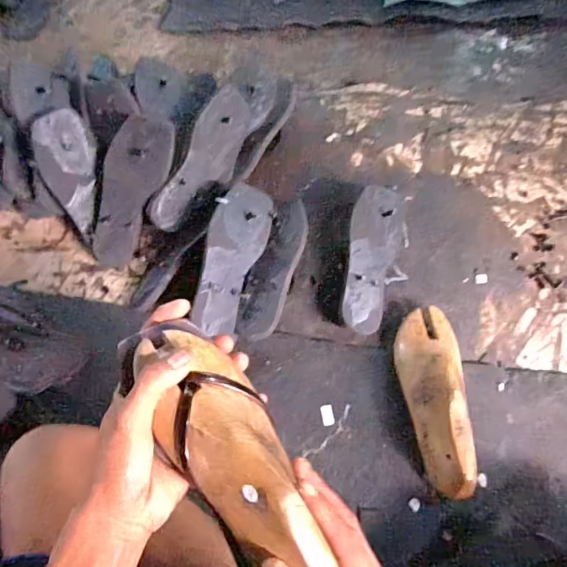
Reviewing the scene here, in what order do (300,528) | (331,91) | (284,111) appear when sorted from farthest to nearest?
(331,91), (284,111), (300,528)

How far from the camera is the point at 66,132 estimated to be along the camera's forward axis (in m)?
0.651

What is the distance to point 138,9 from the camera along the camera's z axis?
3.428ft

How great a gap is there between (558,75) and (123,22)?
930 millimetres

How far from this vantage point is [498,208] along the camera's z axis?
0.705 meters

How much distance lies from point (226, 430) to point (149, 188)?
0.453m

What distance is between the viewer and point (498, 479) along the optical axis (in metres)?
0.521

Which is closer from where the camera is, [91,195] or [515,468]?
[515,468]

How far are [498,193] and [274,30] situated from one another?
603mm

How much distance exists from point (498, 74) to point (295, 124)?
1.337ft

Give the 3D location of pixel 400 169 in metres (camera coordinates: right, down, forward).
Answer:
(0.199, -0.193, 0.756)

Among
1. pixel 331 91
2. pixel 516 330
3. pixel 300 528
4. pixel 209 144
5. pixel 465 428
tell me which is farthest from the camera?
pixel 331 91

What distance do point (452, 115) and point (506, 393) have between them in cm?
51.7

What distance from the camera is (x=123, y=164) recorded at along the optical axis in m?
0.642

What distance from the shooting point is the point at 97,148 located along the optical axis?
670 mm

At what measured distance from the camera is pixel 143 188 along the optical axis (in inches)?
25.87

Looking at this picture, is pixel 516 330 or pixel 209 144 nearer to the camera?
pixel 516 330

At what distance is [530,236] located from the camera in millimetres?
674

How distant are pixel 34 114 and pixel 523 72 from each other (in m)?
0.861

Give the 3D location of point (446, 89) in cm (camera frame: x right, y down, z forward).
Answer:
(31.1, -37.2, 85.3)

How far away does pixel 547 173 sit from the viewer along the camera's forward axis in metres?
0.743

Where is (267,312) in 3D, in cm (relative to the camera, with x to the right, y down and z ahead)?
(-2.2, 3.9, 61.2)

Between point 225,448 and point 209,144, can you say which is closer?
point 225,448
